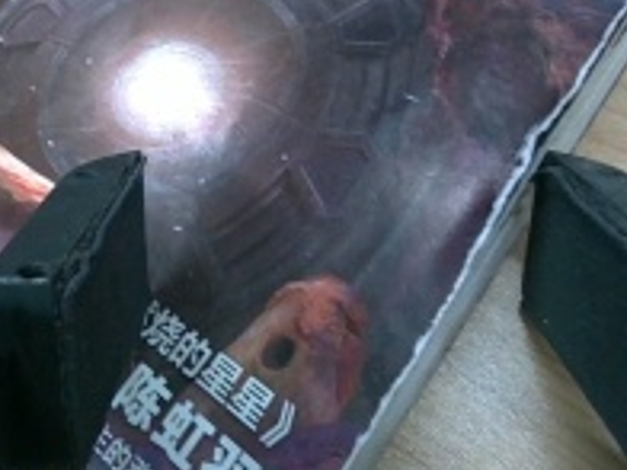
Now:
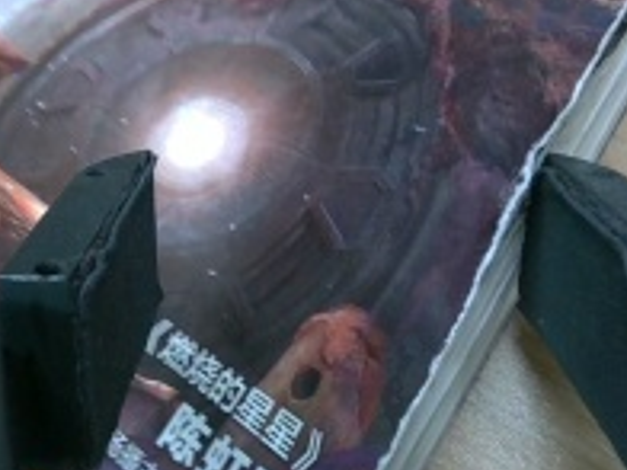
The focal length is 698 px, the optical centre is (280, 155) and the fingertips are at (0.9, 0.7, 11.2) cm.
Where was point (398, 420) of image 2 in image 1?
[379, 399]
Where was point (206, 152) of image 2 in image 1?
[176, 100]
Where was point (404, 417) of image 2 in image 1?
[385, 396]
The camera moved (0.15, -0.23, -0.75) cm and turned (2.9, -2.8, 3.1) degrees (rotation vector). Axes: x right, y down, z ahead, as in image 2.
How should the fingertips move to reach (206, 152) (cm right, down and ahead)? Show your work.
In image 1: (176, 100)
Lens distortion: small
With the camera's turn undone = (176, 100) rotated by (-2.9, 2.8, -3.1) degrees = (209, 140)
Parallax in y = 140 − 152 = -12 px
Pixels from centre = 140 − 155 = -15 px
Depth = (focal length × move down − pixels from centre × move ahead) / parallax = (698 × (-0.23) − (-15) × (-0.75)) / (-12) = (-160.54 − 11.25) / (-12) = -171.79 / (-12) = 14.3 cm
Right of the camera = (x − centre x) × depth / focal length = (206 − 280) × 14.3 / 698 = -1.5 cm
Down from the camera = (y − centre y) × depth / focal length = (152 − 155) × 14.3 / 698 = -0.1 cm
From the fingertips = (right, down, depth) − fingertips = (-1.5, -0.1, 14.3) − (0.9, 0.7, 11.2) = (-2.4, -0.8, 3.1) cm
Would closing now pinch that exact spot? no
